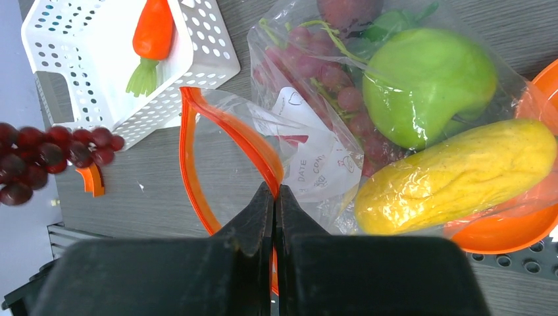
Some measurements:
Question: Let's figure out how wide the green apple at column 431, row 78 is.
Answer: roughly 0.076 m

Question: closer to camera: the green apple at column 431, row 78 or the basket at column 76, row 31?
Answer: the green apple

